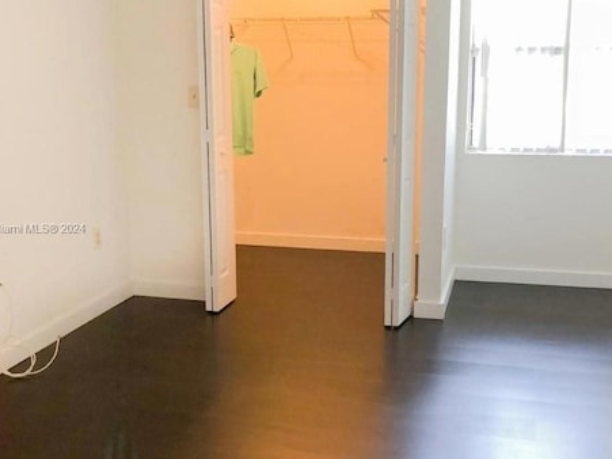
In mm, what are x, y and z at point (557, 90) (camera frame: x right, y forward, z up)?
(1730, 4700, 959)

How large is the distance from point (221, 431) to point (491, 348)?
1584 mm

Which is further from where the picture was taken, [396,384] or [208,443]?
[396,384]

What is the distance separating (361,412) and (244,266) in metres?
2.67

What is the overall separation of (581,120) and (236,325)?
272 centimetres

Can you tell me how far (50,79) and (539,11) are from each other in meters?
3.14

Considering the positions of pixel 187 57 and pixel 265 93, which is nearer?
pixel 187 57

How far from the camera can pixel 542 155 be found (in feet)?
15.6

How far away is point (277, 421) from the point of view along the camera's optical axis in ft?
9.50

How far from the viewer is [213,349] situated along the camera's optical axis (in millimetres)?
3716

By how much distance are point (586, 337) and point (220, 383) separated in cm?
204

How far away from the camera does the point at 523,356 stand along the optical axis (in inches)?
140

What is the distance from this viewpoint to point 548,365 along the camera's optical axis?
11.2 feet

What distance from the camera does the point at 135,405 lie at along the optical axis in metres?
3.07

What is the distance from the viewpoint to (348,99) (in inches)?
230

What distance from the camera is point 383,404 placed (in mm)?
3037

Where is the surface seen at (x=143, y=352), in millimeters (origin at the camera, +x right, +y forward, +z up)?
(-845, 3688, -640)

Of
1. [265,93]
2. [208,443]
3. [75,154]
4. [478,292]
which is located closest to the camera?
[208,443]

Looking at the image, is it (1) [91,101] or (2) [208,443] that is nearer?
(2) [208,443]

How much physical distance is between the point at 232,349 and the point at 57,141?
1442mm

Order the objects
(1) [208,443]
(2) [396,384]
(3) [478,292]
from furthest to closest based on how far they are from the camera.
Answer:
(3) [478,292] > (2) [396,384] > (1) [208,443]

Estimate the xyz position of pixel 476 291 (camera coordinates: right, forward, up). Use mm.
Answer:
(1178, 4731, -425)

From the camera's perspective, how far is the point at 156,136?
4.40 meters
